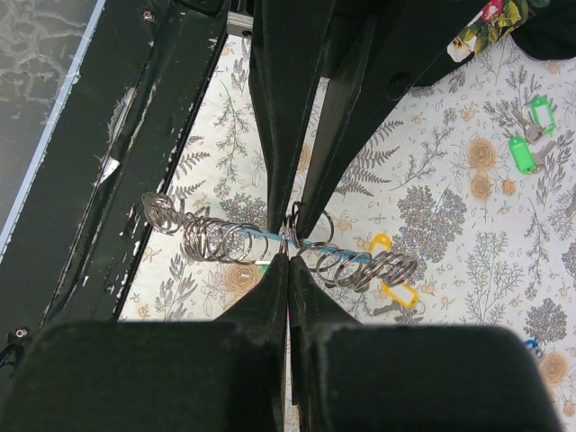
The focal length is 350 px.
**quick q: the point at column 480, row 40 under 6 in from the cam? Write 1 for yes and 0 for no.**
0

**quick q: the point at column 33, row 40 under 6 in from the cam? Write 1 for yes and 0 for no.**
0

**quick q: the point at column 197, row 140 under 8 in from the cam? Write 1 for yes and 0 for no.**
0

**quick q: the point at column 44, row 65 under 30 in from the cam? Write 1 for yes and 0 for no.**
1

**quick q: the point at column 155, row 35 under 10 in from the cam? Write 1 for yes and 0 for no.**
0

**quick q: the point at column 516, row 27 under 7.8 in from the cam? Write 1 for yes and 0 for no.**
0

